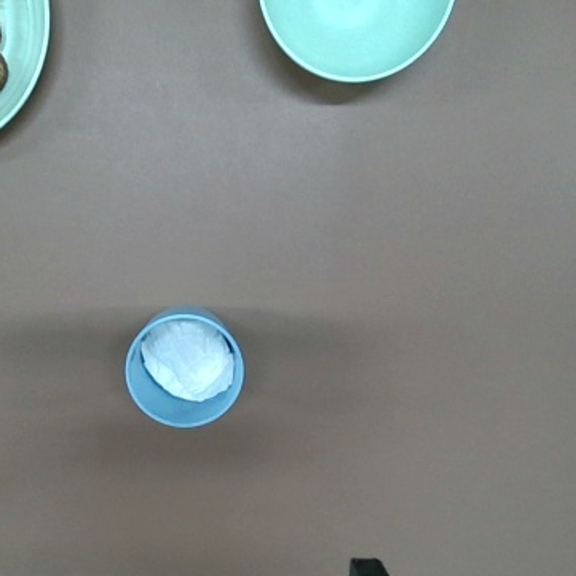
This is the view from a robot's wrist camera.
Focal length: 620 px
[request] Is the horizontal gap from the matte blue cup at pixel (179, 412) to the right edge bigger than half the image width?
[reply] Yes.
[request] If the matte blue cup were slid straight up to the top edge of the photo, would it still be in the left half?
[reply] Yes.
